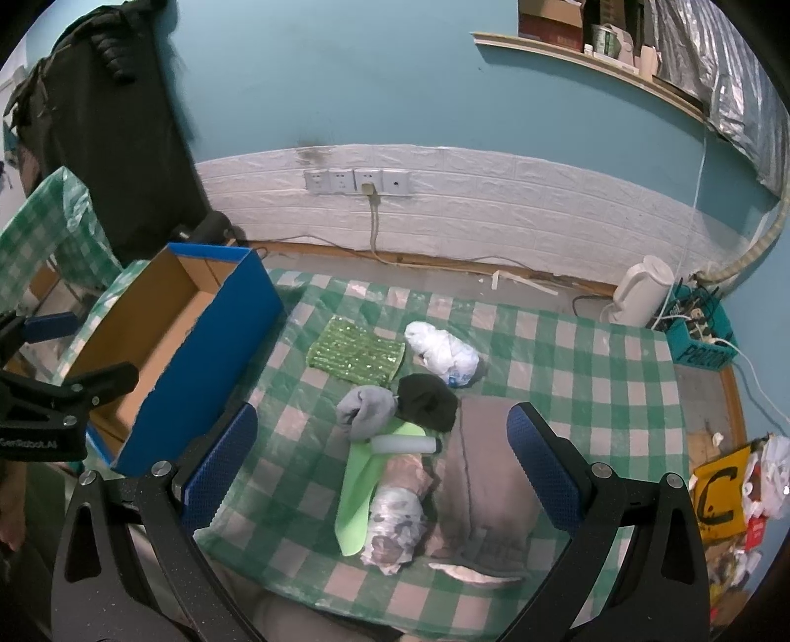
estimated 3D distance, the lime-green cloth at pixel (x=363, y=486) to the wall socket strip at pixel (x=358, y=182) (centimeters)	81.5
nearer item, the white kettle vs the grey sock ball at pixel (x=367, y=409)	grey sock ball
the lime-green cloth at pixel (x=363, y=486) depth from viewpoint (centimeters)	26.5
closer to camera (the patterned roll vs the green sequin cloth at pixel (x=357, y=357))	patterned roll
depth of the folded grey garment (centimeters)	25.8
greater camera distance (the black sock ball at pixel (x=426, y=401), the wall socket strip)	wall socket strip
